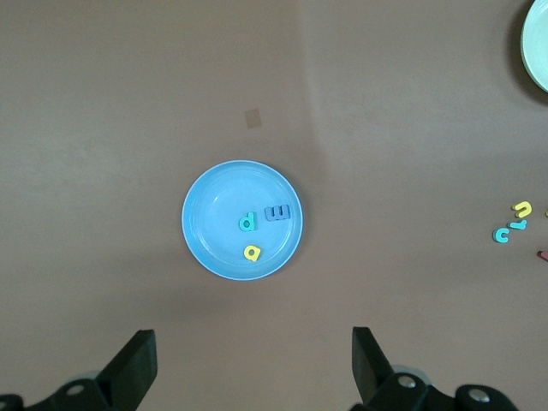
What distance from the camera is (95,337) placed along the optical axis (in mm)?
589

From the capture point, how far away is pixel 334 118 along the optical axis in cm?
54.4

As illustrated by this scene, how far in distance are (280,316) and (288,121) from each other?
33.3cm

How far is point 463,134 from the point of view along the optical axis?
1.775 ft

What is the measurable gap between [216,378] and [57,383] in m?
0.291

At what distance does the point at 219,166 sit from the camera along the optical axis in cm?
53.4

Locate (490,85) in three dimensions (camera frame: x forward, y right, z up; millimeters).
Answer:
(533, 346, 201)

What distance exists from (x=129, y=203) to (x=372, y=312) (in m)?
0.459

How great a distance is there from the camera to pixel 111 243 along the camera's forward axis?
57.2 centimetres

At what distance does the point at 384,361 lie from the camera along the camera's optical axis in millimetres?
118

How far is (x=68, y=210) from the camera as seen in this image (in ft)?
1.867

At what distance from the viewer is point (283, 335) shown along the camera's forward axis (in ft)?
1.902

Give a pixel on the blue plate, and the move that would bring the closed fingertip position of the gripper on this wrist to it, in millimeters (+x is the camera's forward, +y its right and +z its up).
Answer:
(201, 245), offset (393, -115, 2)

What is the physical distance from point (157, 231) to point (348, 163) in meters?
0.342

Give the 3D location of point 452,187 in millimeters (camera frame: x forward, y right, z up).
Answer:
(549, 293, 37)

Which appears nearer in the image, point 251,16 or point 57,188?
point 251,16
